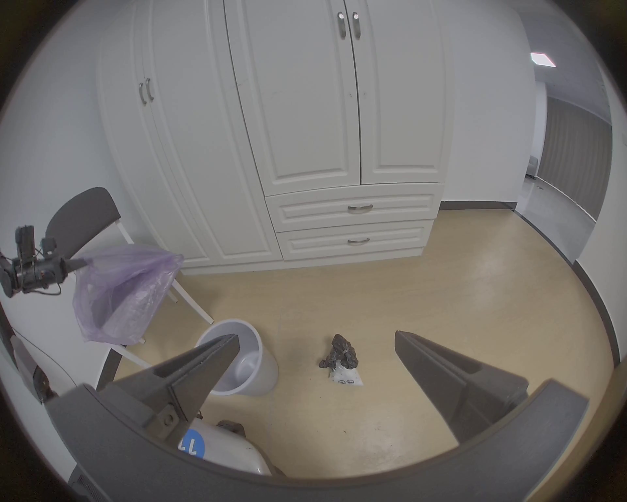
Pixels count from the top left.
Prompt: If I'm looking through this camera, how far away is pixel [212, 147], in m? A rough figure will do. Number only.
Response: 0.53

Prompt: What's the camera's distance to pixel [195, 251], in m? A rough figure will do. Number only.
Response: 0.88

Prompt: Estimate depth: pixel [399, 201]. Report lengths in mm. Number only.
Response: 681

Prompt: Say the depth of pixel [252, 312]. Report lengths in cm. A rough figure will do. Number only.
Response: 77

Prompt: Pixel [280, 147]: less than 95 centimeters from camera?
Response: yes

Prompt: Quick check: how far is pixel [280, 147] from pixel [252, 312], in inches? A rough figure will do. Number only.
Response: 29

